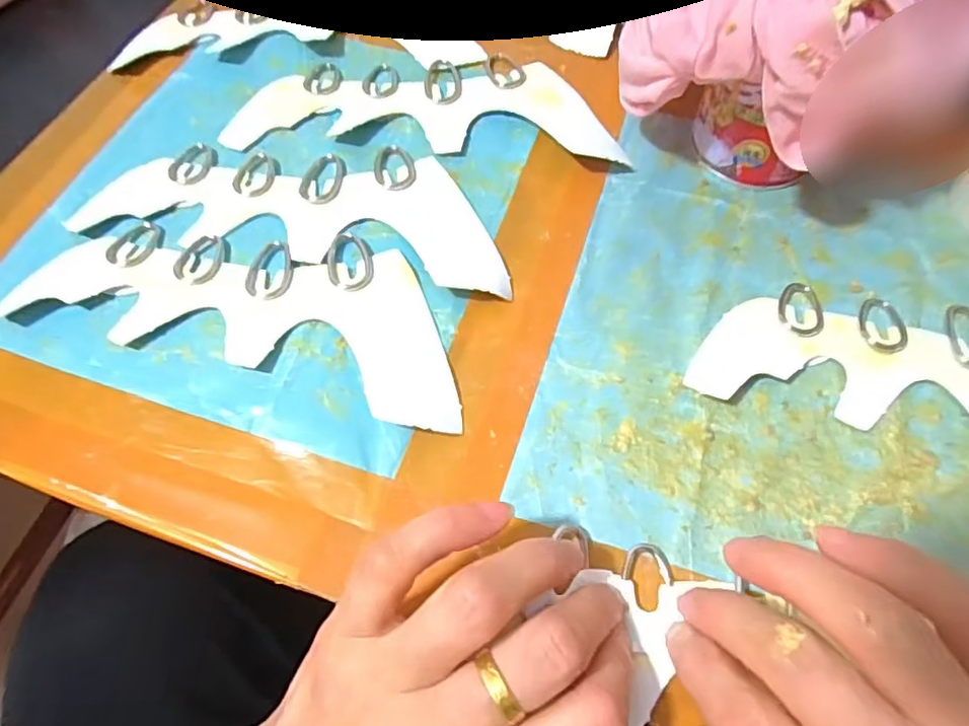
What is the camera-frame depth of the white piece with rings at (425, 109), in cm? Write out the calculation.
Edge pixels: (219, 134), (625, 153)
Physical span across the view ~ 22.4 cm
Span in pixels = sqrt((625 - 219)**2 + (153 - 134)**2) = 406 px
Focal length ~ 600 px
Depth = focal length * physical span / span in pixels = 600 * 22.4 / 406 = 33.1 cm
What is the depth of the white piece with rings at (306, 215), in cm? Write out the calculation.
Edge pixels: (66, 221), (512, 291)
Physical span across the view ~ 22.6 cm
Span in pixels = sqrt((512 - 66)**2 + (291 - 221)**2) = 451 px
Depth = focal length * physical span / span in pixels = 600 * 22.6 / 451 = 30.1 cm
